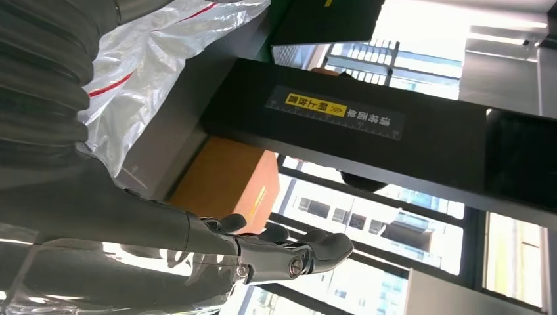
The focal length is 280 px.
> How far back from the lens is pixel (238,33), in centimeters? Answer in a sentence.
In camera coordinates, pixel (238,33) has a depth of 50.5 centimeters.
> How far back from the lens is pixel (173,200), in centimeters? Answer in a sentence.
In camera coordinates, pixel (173,200) has a depth of 48.4 centimeters.
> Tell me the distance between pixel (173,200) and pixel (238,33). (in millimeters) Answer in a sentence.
Measured in 3D, the distance from pixel (173,200) to pixel (238,33) is 316 millimeters.
